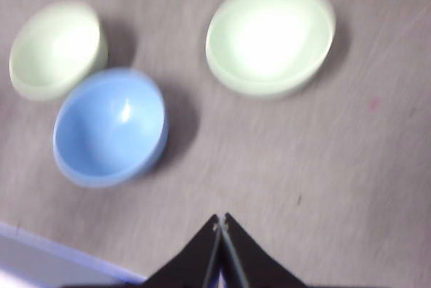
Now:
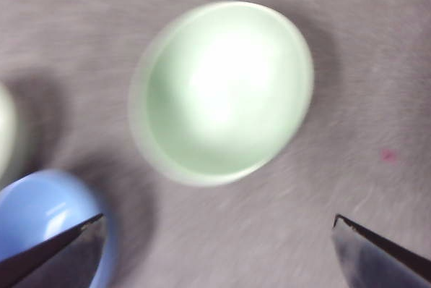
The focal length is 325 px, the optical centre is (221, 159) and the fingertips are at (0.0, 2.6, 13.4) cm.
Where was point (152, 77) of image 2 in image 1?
[216, 27]
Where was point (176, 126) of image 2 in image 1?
[226, 58]
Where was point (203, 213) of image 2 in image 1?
[236, 124]
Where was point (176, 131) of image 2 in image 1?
[226, 60]
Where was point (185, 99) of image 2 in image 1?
[234, 46]
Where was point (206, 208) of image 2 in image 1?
[239, 121]
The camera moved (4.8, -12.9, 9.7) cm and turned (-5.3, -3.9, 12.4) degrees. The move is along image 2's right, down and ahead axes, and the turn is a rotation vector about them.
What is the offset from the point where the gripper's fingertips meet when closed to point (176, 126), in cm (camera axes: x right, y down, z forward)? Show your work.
In image 1: (226, 58)
Lens distortion: small
With the camera's turn undone = (226, 58) rotated by (5.3, 3.9, -12.4) degrees = (223, 23)
Disparity in y = 23 - 126 = -103 px
Pixels from centre = 23 - 159 = -136 px
Depth = (focal length * move down - pixels from centre * move ahead) / disparity = (325 * (-12.9) - (-136) * 9.7) / (-103) = (-4192.5 - (-1319.2)) / (-103) = -2873.3 / (-103) = 27.9 cm
Right of the camera = (x - centre x) * depth / focal length = (176 - 221) * 27.9 / 325 = -3.9 cm
Down from the camera = (y - centre y) * depth / focal length = (126 - 159) * 27.9 / 325 = -2.8 cm
Offset = (right, down, depth) - fingertips = (-3.9, -2.8, 27.9) - (0.0, 2.6, 13.4) = (-3.9, -5.4, 14.5) cm
Would the fingertips close on that exact spot? no
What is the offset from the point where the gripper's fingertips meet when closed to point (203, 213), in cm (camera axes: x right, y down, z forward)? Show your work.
In image 1: (236, 124)
Lens distortion: small
With the camera's turn undone = (236, 124) rotated by (5.3, 3.9, -12.4) degrees = (247, 88)
Disparity in y = 88 - 213 = -125 px
Pixels from centre = 88 - 159 = -71 px
Depth = (focal length * move down - pixels from centre * move ahead) / disparity = (325 * (-12.9) - (-71) * 9.7) / (-125) = (-4192.5 - (-688.7)) / (-125) = -3503.8 / (-125) = 28.0 cm
Right of the camera = (x - centre x) * depth / focal length = (203 - 221) * 28.0 / 325 = -1.6 cm
Down from the camera = (y - centre y) * depth / focal length = (213 - 159) * 28.0 / 325 = 4.7 cm
Offset = (right, down, depth) - fingertips = (-1.6, 4.7, 28.0) - (0.0, 2.6, 13.4) = (-1.6, 2.1, 14.6) cm
Would the fingertips close on that exact spot? no
